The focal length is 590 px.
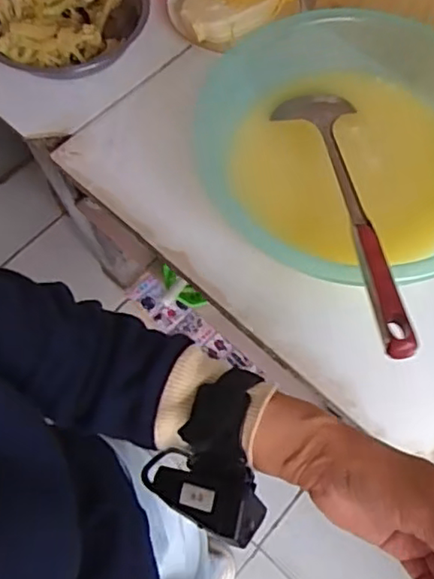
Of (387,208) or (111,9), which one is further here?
(111,9)

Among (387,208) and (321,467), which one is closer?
(321,467)

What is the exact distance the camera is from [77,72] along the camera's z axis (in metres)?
0.69

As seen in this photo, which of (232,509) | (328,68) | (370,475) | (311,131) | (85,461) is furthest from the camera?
(328,68)

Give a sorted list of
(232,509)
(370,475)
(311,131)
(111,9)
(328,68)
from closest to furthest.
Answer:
(370,475), (232,509), (311,131), (328,68), (111,9)

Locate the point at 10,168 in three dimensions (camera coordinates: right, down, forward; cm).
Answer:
(-51.5, -30.6, 150.2)

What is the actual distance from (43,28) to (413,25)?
419mm

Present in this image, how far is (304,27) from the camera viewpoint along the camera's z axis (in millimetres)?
628

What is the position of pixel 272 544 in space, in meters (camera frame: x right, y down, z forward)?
(0.118, 0.532, 1.302)

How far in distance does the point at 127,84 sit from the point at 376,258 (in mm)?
421

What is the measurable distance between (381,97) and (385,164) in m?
0.09

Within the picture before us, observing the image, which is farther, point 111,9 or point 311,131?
point 111,9

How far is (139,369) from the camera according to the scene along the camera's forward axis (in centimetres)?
39.9

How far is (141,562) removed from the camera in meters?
0.49

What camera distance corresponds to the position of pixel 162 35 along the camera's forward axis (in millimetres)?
717

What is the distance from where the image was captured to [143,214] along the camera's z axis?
639mm

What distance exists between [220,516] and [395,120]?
1.479 feet

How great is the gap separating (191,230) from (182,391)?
27.3cm

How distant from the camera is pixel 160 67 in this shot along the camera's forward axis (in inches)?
28.86

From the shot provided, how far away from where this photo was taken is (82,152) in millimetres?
668

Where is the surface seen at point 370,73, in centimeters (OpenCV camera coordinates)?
(17.6, -24.8, 65.3)

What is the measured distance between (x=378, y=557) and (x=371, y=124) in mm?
987

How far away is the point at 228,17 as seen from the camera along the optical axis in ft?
2.24
